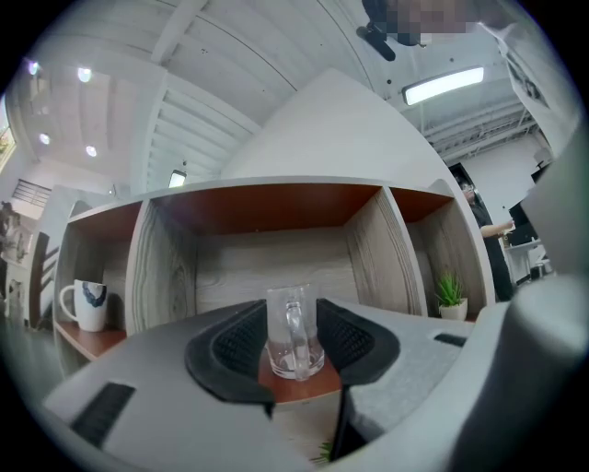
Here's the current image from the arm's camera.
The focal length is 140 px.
<question>Could you check if the spot at 182,186 is closer to the camera than 60 mm? Answer in JSON.</question>
<answer>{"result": false}</answer>
<question>What distance is the spot at 262,182 from the camera at, in millimeters? Answer in JSON.</question>
<answer>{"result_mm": 144}</answer>
<question>What's the additional depth of the spot at 270,108 compared with the spot at 247,206, in millimeters? Answer in JSON.</question>
<answer>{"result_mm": 1061}</answer>
<question>Is the spot at 214,218 out past 400 mm from the camera? Answer in JSON.</question>
<answer>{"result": false}</answer>
<question>Work out how far the spot at 214,218 is from the spot at 291,142. Use millimeters. Answer in JSON.</question>
<answer>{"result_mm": 949}</answer>
